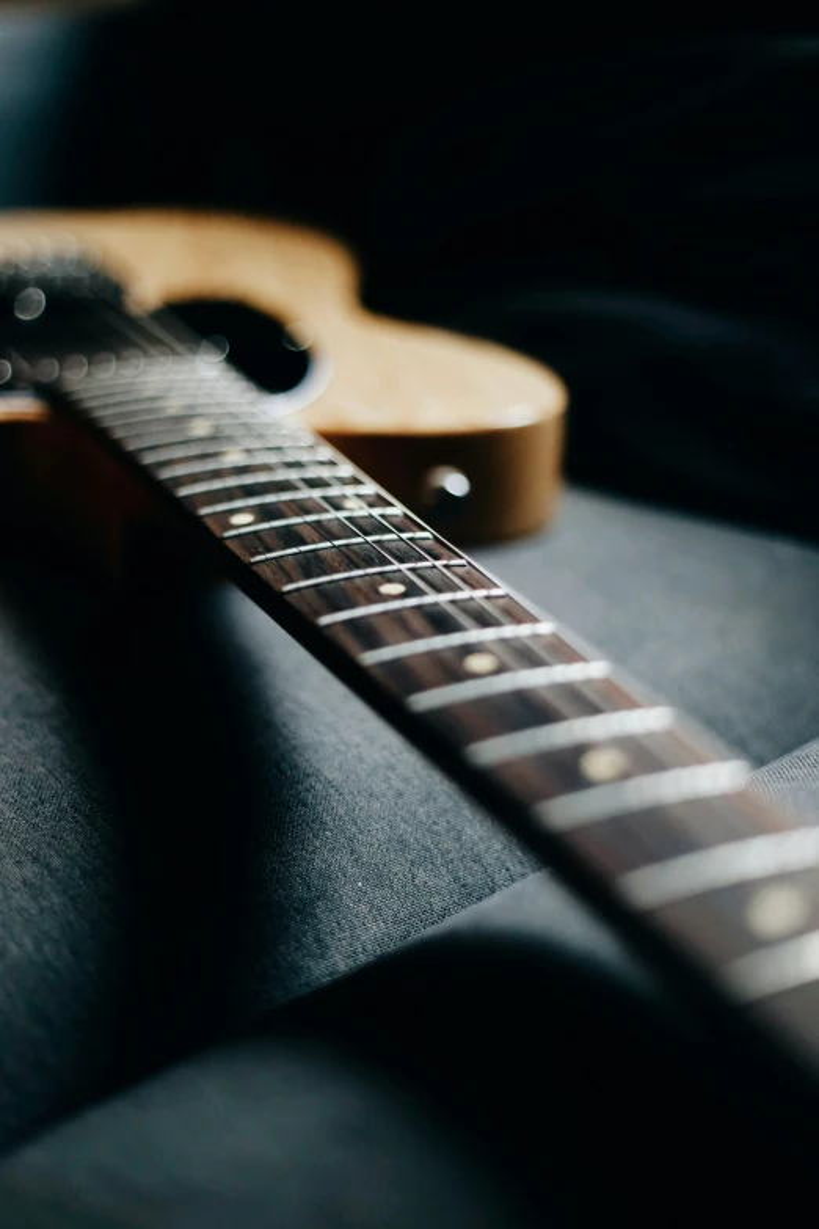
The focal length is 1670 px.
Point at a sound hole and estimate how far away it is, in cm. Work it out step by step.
Location: (250, 341)
Edges: (168, 303), (306, 375)
Size in pixels = sqrt((306 - 168)**2 + (375 - 303)**2) = 156 px
Real size ~ 9.5 cm
Depth = focal length * real size / size in pixels = 1670 * 9.5 / 156 = 101.7 cm
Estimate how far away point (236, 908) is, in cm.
63.6
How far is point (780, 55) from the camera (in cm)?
94.4
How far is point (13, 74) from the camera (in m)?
1.258
